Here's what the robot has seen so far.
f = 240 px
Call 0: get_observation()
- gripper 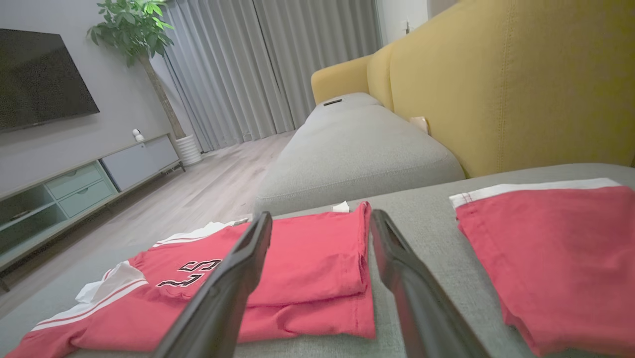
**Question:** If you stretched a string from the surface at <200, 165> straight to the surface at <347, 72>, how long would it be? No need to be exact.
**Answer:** 2.1 metres

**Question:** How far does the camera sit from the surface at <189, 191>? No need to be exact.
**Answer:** 2.2 metres

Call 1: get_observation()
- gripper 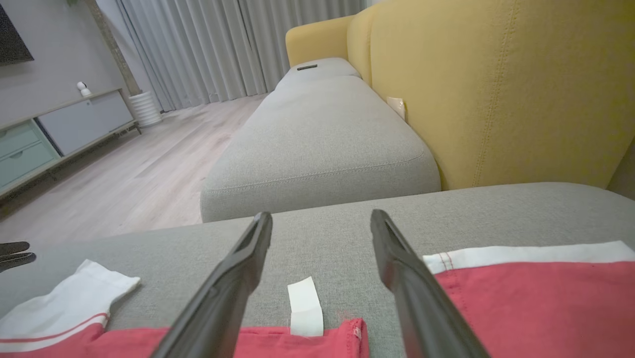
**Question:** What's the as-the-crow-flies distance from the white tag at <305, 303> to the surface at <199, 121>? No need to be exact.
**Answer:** 3.0 metres

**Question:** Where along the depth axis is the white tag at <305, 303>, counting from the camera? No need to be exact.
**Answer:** 0.2 metres

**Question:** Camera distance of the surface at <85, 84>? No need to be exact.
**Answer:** 2.4 metres

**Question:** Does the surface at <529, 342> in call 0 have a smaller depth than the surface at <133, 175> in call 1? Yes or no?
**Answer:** Yes

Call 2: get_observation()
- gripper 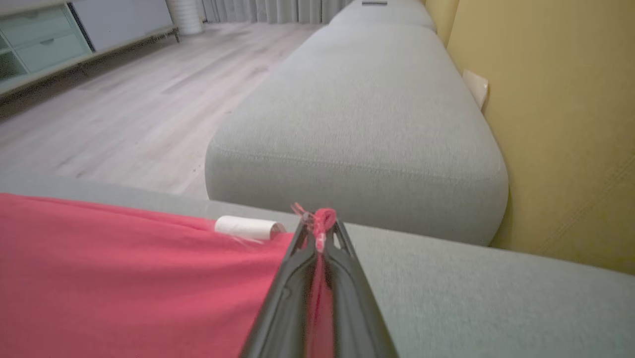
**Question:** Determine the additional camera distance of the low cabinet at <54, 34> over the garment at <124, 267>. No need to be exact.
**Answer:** 1.2 metres

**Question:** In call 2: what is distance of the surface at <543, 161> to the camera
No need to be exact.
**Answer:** 0.4 metres

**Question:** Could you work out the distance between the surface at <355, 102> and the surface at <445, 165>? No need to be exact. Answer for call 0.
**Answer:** 1.3 metres

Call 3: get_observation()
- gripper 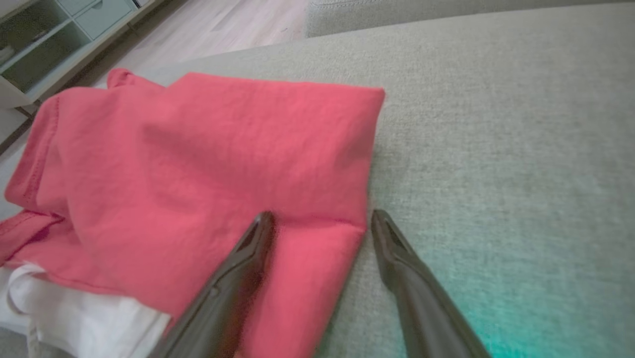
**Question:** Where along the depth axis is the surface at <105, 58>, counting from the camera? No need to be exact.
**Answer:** 1.9 metres

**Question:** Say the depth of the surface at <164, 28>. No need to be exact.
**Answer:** 1.8 metres

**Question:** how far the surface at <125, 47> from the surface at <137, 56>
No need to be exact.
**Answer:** 0.4 metres

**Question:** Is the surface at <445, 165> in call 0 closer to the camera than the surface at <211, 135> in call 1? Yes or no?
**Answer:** Yes

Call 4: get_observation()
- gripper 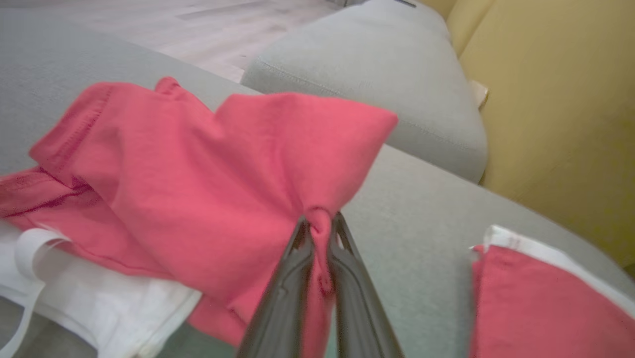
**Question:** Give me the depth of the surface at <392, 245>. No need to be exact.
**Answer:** 0.2 metres

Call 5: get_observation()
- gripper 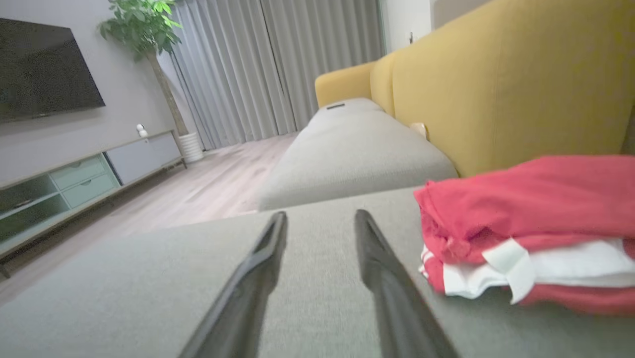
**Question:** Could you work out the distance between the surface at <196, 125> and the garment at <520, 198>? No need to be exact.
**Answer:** 4.5 metres

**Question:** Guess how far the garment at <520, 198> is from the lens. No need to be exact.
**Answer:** 0.2 metres

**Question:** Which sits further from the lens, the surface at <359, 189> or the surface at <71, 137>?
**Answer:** The surface at <71, 137>

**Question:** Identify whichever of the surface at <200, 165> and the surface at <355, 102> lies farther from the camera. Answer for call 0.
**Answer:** The surface at <200, 165>

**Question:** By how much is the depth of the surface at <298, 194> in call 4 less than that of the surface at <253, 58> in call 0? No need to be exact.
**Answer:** 3.3 metres

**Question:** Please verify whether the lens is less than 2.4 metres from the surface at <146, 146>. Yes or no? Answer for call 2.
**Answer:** Yes

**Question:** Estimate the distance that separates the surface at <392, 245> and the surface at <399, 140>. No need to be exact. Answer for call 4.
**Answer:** 0.3 metres

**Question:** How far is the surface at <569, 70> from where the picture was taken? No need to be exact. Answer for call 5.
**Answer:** 0.4 metres

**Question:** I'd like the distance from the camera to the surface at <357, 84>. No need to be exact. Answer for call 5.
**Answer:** 2.6 metres

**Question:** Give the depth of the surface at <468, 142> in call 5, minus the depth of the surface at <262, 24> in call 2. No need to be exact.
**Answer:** -2.4 metres

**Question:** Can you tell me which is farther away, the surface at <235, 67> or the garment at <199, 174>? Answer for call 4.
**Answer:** The surface at <235, 67>

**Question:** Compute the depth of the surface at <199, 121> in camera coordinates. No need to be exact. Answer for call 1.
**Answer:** 2.7 metres

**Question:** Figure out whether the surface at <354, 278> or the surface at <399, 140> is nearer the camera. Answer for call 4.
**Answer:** The surface at <354, 278>

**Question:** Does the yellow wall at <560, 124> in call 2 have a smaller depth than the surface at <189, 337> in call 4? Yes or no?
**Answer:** No

